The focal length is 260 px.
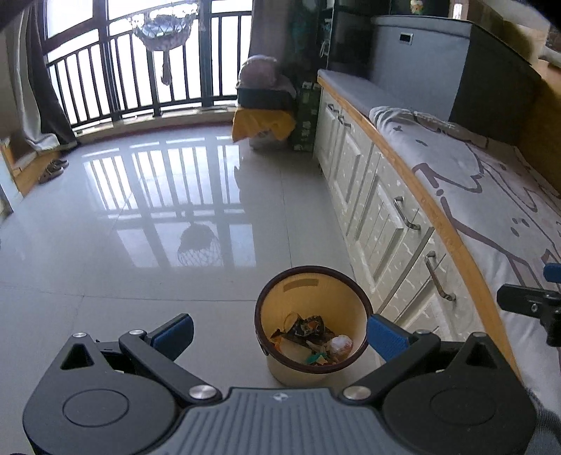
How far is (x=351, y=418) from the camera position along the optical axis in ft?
0.17

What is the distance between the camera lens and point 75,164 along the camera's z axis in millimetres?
1458

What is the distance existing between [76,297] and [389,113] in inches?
46.48

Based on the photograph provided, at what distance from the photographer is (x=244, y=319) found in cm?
78.1

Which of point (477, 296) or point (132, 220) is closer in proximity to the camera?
point (477, 296)

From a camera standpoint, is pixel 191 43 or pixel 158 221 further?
pixel 191 43

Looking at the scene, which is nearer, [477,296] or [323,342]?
[477,296]

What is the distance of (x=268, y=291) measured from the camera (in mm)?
553

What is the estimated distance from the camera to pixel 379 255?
0.67 m

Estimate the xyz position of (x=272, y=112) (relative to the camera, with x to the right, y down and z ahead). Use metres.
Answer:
(-0.043, -0.780, 1.281)

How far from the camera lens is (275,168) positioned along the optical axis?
54.02 inches

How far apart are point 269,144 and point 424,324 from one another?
1309 mm

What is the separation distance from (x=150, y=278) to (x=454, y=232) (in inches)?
35.88

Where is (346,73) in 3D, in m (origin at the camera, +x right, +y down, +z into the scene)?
(0.339, -0.924, 1.065)

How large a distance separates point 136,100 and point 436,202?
2.24m

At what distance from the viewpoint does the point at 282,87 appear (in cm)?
124.7

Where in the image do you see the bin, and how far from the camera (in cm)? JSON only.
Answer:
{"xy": [312, 326], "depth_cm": 68.0}

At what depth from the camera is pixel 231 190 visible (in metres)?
1.23
